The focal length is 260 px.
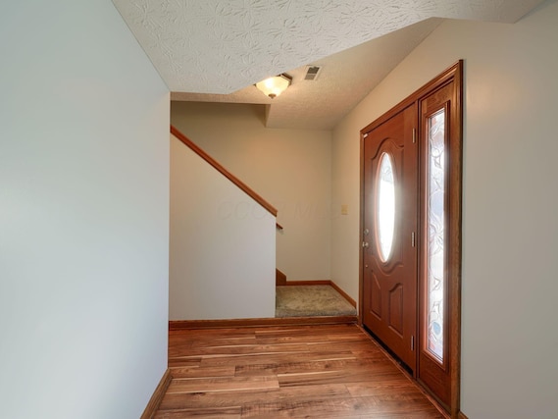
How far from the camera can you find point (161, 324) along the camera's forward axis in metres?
1.71

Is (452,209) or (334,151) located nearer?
(452,209)

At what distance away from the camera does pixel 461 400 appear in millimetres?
1438

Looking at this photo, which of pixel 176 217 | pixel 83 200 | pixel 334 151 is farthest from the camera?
pixel 334 151

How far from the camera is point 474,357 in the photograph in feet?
4.44

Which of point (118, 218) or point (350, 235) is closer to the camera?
point (118, 218)

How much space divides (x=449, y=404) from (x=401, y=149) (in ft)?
5.50

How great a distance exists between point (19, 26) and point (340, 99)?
2541 mm

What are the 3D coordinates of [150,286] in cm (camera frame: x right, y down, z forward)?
(-75, 45, 150)

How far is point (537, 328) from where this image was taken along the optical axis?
41.5 inches

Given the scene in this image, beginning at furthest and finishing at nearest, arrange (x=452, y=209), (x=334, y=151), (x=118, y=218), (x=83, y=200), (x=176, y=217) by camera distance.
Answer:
(x=334, y=151)
(x=176, y=217)
(x=452, y=209)
(x=118, y=218)
(x=83, y=200)

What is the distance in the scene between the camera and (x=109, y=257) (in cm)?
104

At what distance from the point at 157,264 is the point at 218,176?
1.22 m

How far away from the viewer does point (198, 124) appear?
3640 millimetres

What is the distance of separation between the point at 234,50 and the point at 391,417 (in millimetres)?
2227

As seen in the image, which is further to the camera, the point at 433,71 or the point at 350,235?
the point at 350,235

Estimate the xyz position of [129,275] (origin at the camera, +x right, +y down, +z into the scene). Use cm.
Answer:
(-71, 31, 123)

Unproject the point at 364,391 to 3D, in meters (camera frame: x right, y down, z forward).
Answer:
(0.57, 1.20, 1.71)

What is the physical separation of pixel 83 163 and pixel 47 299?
44 centimetres

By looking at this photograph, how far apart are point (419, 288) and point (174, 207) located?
2258 millimetres

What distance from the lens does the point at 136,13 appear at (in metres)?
1.08

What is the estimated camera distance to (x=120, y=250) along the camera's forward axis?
112cm

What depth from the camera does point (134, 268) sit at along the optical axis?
1.29 meters
